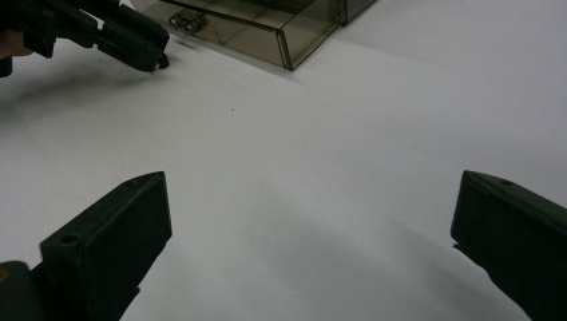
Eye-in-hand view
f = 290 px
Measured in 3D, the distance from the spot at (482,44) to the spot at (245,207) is 7 in.
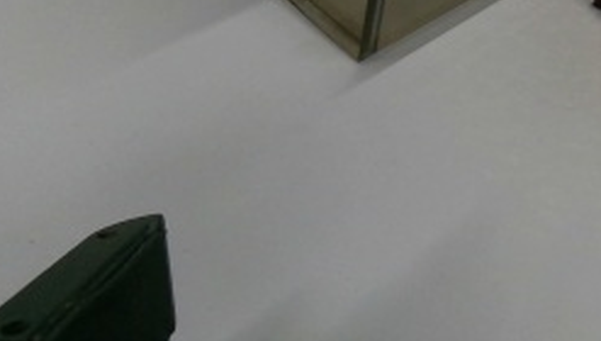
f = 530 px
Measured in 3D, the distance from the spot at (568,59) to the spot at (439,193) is 3 in.
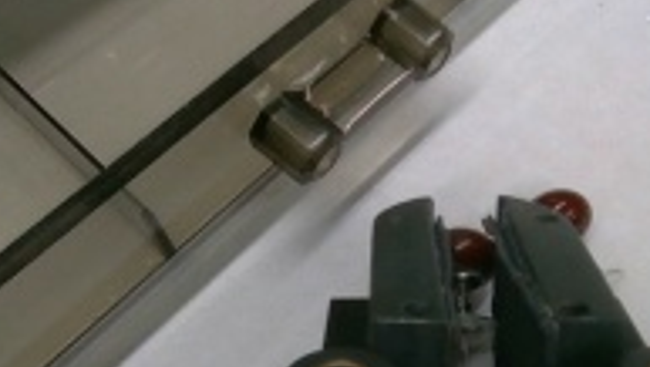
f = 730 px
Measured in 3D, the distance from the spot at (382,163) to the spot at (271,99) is 1 in.
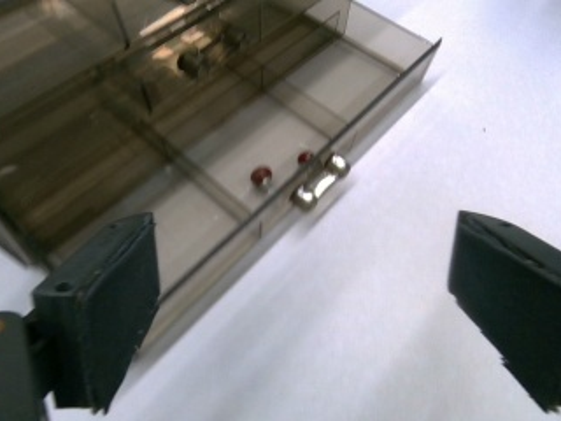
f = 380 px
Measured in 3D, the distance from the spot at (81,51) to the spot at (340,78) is 6 in.
